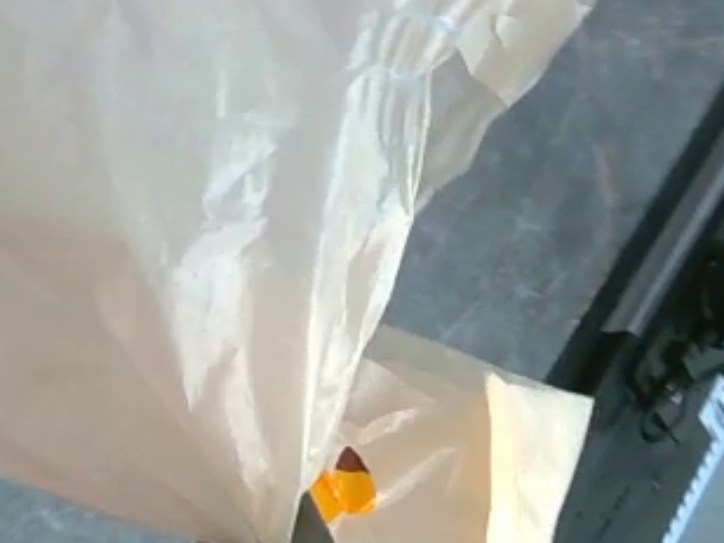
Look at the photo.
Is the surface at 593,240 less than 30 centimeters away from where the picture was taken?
no

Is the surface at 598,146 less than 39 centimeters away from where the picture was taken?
no

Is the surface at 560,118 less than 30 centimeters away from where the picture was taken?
no

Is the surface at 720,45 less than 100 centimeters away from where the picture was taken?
yes

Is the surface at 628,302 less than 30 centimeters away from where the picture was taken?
no

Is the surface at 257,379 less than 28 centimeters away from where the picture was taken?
yes

